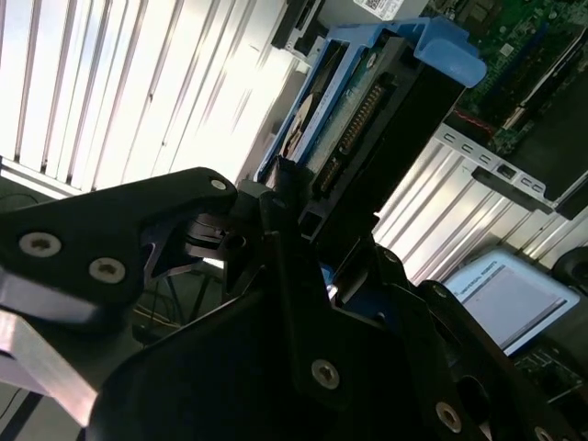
lens-to-point (363, 423) distance (centimeters) = 6
depth at point (309, 321) (centimeters) = 7
point (537, 291) distance from viewpoint (centimeters) = 63
point (241, 353) z distance from camera (centimeters) = 7
